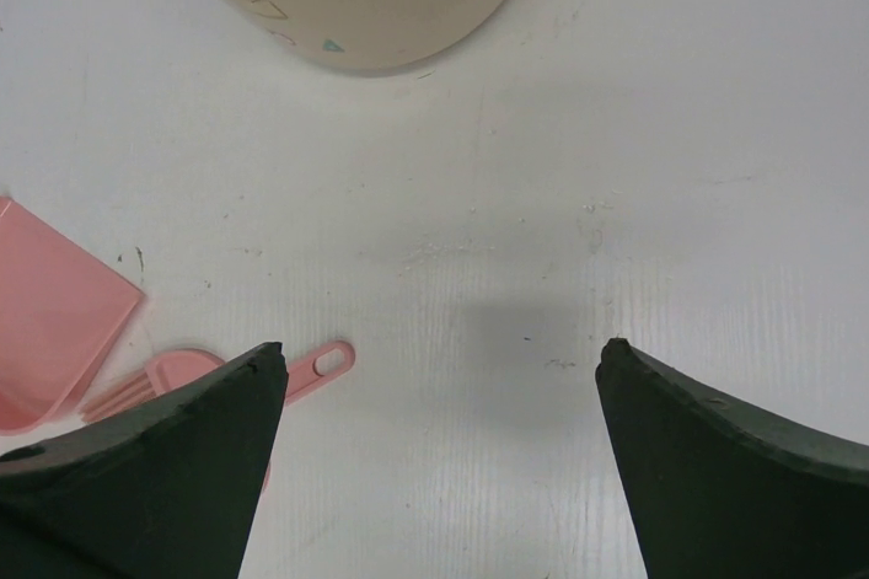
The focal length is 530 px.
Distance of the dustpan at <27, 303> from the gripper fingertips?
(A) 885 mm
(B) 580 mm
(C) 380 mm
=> C
